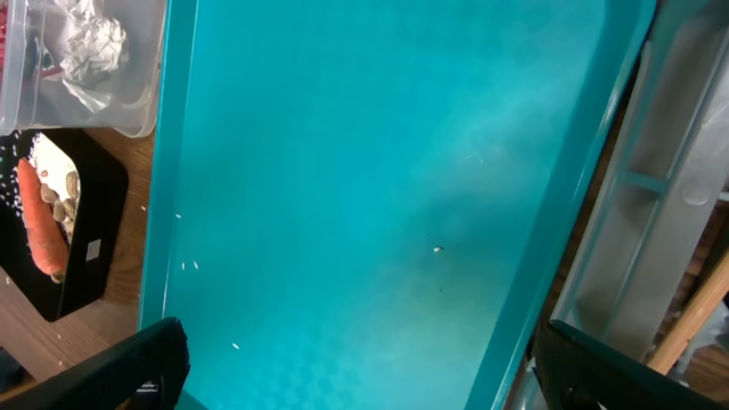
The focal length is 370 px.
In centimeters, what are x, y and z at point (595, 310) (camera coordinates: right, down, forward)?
(8.6, 3.9, 13.5)

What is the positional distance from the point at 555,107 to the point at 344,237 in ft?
0.473

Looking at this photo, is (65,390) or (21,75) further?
(21,75)

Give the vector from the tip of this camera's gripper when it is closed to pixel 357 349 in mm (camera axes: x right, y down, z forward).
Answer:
(-3, 65, 159)

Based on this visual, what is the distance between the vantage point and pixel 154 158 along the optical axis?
0.305m

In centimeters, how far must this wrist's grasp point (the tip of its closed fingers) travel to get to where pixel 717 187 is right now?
11.2

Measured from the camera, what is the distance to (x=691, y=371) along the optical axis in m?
0.163

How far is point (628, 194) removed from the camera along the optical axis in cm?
13.0

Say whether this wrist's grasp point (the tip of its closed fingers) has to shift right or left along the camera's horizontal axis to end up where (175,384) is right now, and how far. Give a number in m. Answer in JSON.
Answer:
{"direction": "left", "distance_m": 0.046}

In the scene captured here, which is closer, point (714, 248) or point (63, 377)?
point (63, 377)

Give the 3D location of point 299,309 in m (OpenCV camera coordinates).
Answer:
(-0.046, 0.078, 0.273)

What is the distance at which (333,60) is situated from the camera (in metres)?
0.236

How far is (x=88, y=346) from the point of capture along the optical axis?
1.405ft

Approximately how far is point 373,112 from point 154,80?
20.0 centimetres

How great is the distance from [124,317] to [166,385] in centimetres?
37.1

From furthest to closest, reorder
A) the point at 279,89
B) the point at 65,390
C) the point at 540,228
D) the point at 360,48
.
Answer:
the point at 279,89 > the point at 360,48 > the point at 540,228 > the point at 65,390

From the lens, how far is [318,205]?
0.254 metres

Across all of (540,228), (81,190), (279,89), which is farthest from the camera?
(81,190)

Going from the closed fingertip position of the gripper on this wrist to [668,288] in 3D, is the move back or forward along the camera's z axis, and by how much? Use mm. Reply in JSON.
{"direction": "forward", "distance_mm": 23}

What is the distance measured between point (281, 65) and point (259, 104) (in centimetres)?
3.3

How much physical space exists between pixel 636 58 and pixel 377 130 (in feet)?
0.426

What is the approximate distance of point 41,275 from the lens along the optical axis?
41.3 cm

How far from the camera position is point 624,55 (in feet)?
0.524

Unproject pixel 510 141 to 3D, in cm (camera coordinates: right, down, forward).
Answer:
(7.9, -3.3, 19.4)

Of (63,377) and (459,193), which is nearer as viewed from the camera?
(63,377)

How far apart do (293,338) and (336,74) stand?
0.193 metres

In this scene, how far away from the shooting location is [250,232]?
11.25 inches
